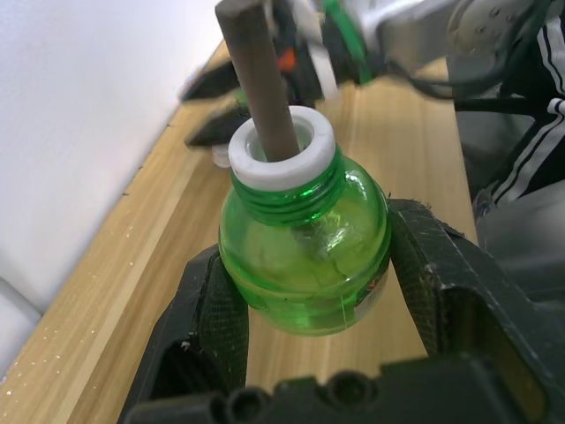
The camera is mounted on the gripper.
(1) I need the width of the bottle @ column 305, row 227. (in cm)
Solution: 4.1 cm
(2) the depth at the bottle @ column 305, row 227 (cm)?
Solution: 7.6 cm
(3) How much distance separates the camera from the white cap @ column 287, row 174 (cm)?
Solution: 6.6 cm
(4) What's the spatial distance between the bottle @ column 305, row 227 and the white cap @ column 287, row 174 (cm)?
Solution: 1.5 cm
